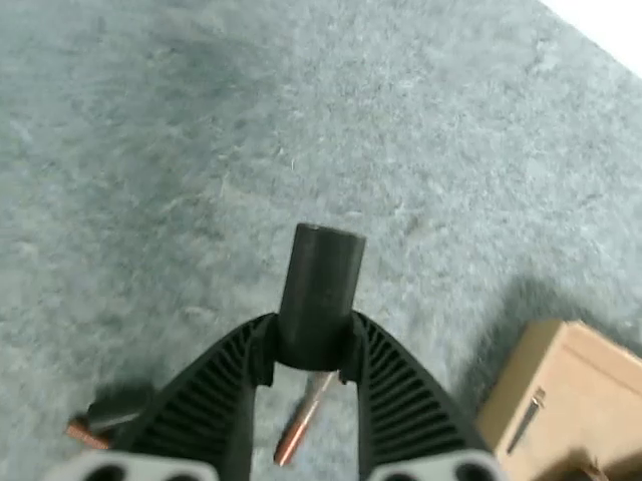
[INFO] the copper bolt near (306, 422) depth from viewpoint (inches): 10.6
[INFO] the box near (562, 390) camera range (inches): 11.4
[INFO] 3D dist the copper bolt near (306, 422) to the box near (562, 390) (inches): 6.4
[INFO] depth reading for the upright black sleeve near (323, 276) (inches): 4.5
[INFO] depth at the spot at (254, 251) (inches): 11.2
[INFO] Distance (the spot at (247, 255), the upright black sleeve near (323, 276)) (inches): 6.9
[INFO] true distance the spot at (254, 251) to the spot at (449, 463) (inches): 8.8
